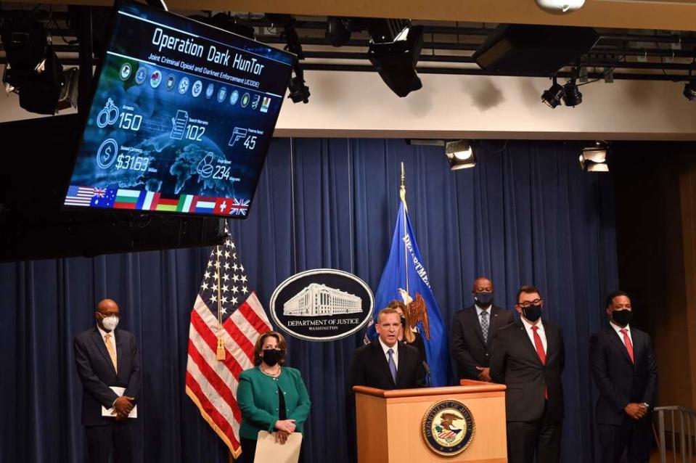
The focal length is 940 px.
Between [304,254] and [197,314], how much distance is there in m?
1.28

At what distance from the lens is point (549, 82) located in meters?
8.24

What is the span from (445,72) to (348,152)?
161 cm

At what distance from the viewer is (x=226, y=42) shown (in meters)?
3.32

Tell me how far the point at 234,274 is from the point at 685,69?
169 inches

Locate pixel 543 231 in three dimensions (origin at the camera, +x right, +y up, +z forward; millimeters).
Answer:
(2018, 4, 9633)

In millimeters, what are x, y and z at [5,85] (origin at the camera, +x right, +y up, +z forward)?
(-2091, 893, 5711)

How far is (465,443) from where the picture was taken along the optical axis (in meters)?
6.05

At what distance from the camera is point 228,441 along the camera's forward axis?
315 inches

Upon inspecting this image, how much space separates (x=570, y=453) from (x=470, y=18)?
6076 mm

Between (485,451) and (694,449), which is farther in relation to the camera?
(694,449)

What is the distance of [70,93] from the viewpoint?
5.80 m

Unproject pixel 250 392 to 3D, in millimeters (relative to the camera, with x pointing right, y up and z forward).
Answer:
(-656, -1077, 6266)

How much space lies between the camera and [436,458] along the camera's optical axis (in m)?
5.96

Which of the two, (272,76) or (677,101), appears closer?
(272,76)

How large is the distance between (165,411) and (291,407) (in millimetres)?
2299

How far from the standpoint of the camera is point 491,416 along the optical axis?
243 inches

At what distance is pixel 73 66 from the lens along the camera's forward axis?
22.9ft

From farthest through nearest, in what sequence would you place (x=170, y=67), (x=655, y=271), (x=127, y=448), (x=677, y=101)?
(x=655, y=271) > (x=677, y=101) > (x=127, y=448) > (x=170, y=67)

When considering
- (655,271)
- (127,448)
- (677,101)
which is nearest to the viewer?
(127,448)

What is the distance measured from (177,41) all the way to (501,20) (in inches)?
73.8

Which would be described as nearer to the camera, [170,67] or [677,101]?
[170,67]

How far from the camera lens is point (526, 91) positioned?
8.16 meters
